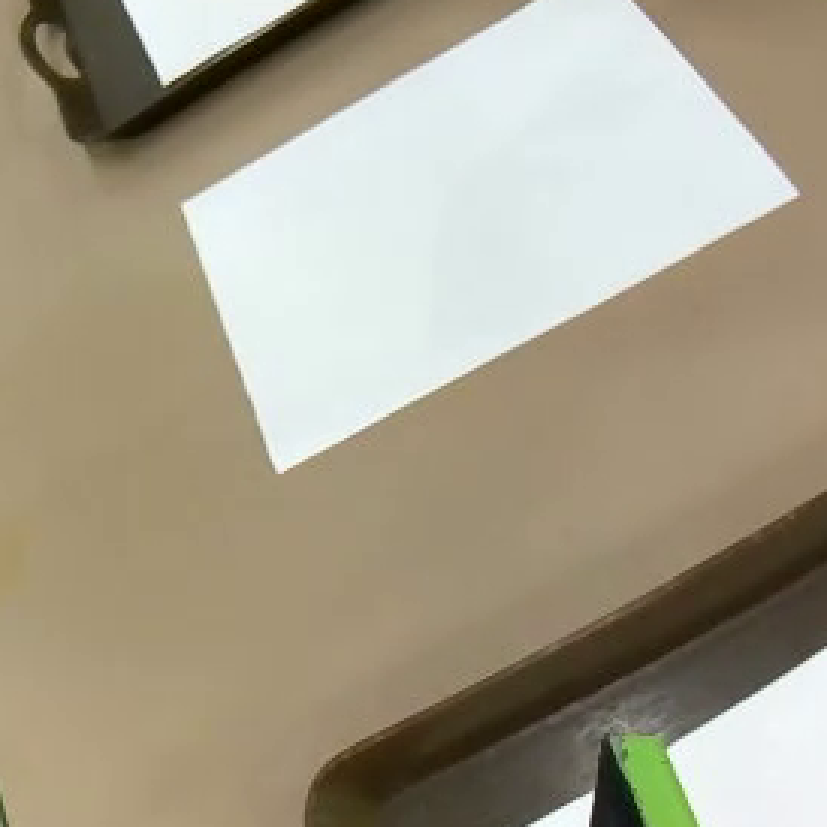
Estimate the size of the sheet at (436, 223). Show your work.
Physical size ≈ 29.4 cm
Edge pixels: (231, 337), (699, 79)
Size in pixels = √((699 − 231)² + (337 − 79)²) = 534 px
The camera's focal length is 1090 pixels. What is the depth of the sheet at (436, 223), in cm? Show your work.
Distance = focal length × physical size ÷ size in pixels = 1090 × 29.4 ÷ 534 = 60.0 cm
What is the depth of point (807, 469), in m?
0.43
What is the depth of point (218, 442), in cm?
57.2
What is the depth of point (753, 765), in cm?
38.7
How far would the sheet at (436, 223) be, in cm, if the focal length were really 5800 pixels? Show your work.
Distance = focal length × physical size ÷ size in pixels = 5800 × 29.4 ÷ 534 = 319.3 cm
